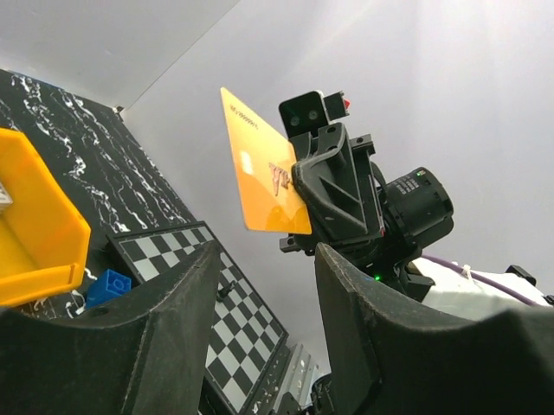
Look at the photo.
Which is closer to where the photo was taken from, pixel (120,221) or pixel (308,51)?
Pixel (120,221)
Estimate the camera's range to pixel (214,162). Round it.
Approximately 83 centimetres
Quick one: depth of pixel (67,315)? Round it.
Approximately 36 centimetres
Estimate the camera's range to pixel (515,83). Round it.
Approximately 64 centimetres
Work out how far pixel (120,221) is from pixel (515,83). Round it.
Approximately 76 centimetres
